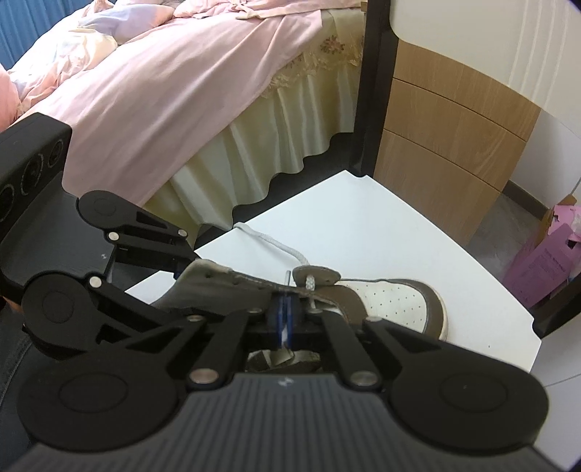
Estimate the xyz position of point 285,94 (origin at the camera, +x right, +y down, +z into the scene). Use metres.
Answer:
(0.005, -0.322, 0.565)

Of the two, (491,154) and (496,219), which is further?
(496,219)

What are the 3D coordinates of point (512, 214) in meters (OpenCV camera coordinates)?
(0.866, -0.074, 0.752)

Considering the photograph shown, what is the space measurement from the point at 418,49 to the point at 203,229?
1.969 feet

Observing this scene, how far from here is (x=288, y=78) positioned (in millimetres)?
541

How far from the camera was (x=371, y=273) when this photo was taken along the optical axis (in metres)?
0.261

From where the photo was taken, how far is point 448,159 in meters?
0.527

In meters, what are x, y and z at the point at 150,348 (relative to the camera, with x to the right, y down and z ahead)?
(-0.042, 0.036, 0.072)

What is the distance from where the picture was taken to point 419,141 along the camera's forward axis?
55.8cm

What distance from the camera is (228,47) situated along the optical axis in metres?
0.411

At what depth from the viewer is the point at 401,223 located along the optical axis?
29.3 cm

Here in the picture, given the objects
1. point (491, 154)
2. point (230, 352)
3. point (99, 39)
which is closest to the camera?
point (230, 352)

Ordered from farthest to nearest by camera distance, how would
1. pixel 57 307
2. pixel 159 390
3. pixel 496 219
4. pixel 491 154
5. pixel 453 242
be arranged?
pixel 496 219 > pixel 491 154 > pixel 453 242 > pixel 57 307 > pixel 159 390

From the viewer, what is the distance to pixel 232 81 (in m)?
0.444

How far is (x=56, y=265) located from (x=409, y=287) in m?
0.232

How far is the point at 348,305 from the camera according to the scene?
6.15 inches

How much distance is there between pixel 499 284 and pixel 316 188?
0.832 feet

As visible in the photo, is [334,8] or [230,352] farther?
[334,8]

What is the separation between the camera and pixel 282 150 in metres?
0.662

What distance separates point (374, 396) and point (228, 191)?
587mm

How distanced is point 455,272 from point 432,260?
3.0cm

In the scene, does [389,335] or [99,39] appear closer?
[389,335]

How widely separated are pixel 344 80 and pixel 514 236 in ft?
2.572
